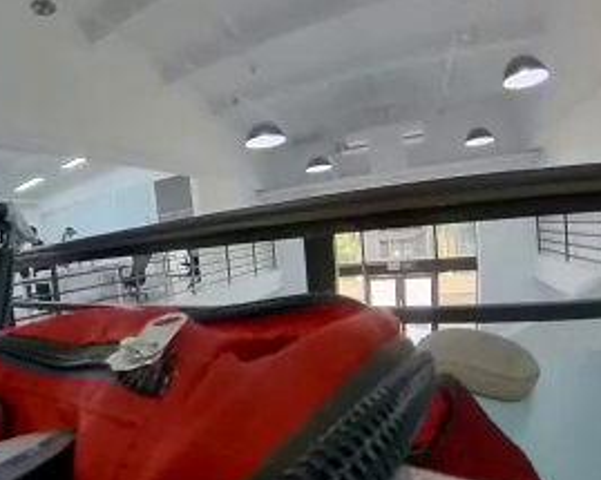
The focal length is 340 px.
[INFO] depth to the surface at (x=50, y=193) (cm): 594.7
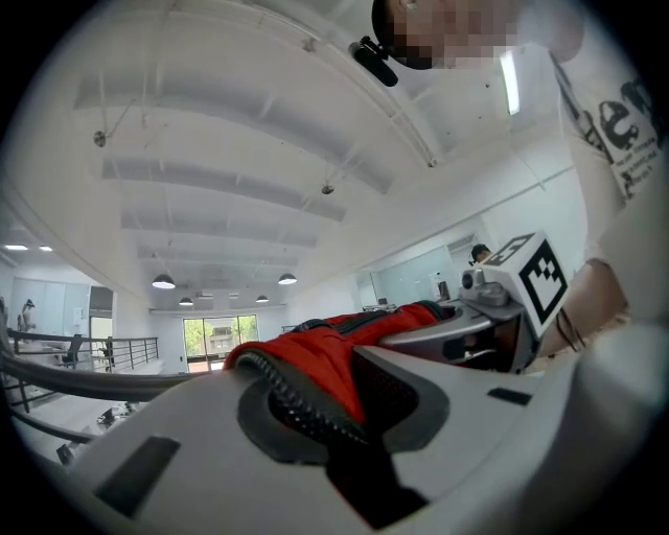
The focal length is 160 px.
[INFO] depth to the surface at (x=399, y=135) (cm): 195.2
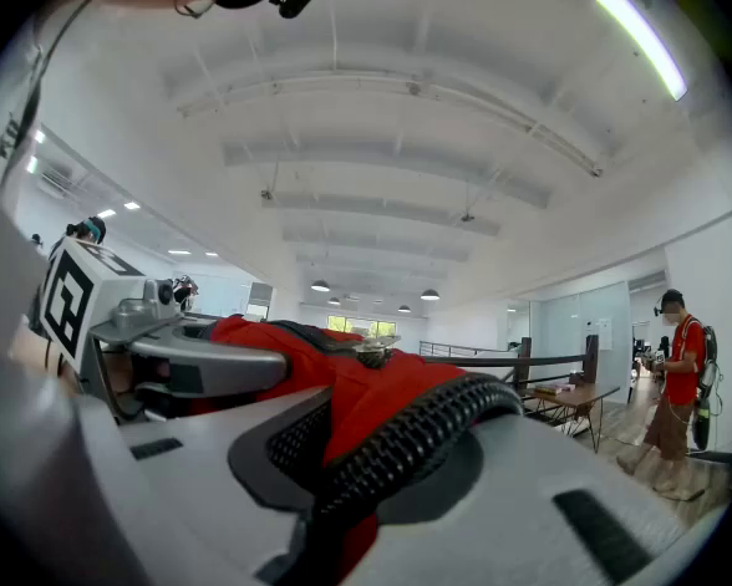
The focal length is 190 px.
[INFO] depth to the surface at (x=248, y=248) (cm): 410.8
